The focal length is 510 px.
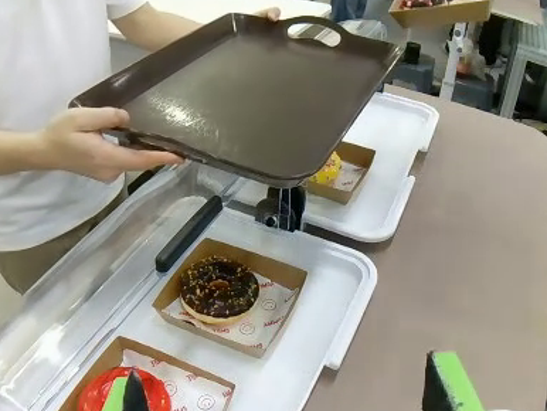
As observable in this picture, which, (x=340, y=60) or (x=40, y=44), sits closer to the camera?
(x=40, y=44)

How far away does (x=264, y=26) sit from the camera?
0.76 m

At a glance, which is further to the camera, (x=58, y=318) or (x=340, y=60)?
(x=340, y=60)

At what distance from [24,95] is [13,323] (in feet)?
1.17

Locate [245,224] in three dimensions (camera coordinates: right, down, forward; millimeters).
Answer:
(-37, 25, 682)

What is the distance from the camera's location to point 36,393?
12.30 inches

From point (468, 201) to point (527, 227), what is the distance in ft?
0.35

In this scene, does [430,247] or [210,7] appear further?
[210,7]

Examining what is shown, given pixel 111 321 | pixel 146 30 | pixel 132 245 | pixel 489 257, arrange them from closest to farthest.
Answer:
1. pixel 111 321
2. pixel 132 245
3. pixel 489 257
4. pixel 146 30

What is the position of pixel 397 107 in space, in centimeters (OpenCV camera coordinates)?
(25.2, -20.0, 101.1)

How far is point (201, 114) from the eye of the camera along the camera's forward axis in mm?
569

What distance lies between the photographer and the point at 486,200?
802 mm

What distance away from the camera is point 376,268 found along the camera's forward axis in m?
0.67

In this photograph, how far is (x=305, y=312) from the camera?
0.60 metres

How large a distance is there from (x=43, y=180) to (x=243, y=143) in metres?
0.34

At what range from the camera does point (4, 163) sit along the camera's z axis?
1.600ft

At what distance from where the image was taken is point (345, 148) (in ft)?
2.79

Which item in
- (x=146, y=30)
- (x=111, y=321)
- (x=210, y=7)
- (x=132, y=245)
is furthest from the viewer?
(x=210, y=7)

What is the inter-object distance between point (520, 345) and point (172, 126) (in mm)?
494

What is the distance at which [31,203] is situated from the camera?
27.26 inches

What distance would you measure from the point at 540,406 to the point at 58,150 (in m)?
0.59

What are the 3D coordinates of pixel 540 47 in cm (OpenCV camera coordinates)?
(119.0, -70.3, 200.1)

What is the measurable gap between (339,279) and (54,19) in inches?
19.70
